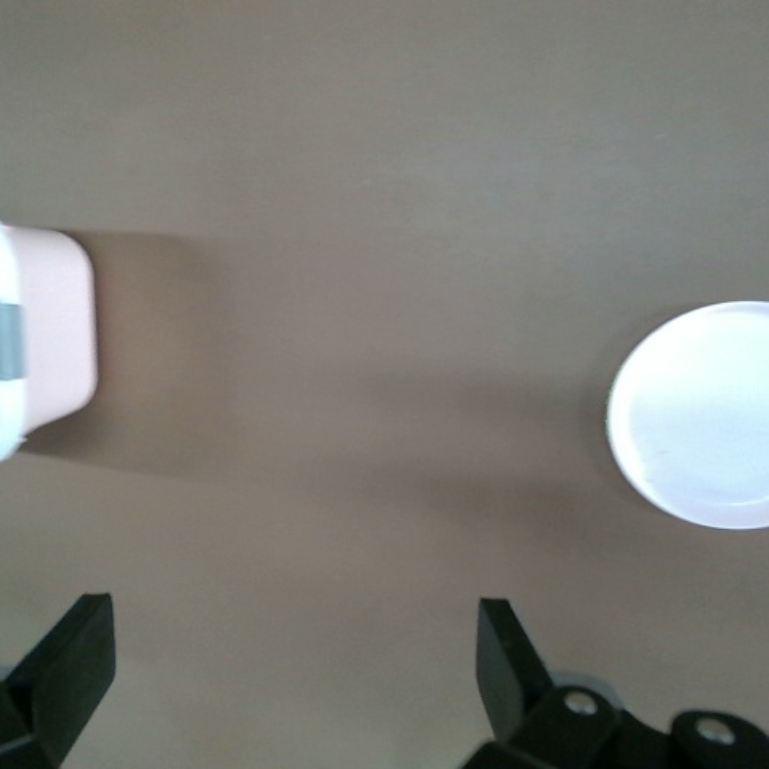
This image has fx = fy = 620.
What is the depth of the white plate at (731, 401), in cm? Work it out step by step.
Real size ≈ 18.2 cm
Edge pixels: (728, 303), (728, 527)
Size in the image = 527 - 303 = 224 px
Distance = focal length × real size / size in the image = 620 × 18.2 / 224 = 50.4 cm
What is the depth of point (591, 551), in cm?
55.6
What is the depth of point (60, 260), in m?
0.599
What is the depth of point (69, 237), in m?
0.642
